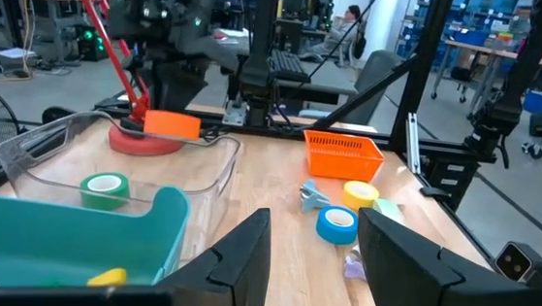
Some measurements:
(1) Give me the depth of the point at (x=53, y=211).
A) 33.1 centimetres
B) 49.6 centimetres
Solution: A
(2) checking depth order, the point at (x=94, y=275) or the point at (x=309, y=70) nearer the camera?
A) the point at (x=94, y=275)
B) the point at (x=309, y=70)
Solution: A
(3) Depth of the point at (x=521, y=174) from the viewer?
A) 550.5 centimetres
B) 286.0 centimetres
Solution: B
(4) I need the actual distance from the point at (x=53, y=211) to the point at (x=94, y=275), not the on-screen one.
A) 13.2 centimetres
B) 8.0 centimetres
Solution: B
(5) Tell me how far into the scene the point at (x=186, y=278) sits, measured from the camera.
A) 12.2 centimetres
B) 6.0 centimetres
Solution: B
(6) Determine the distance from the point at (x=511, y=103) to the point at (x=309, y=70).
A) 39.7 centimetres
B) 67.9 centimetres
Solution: B
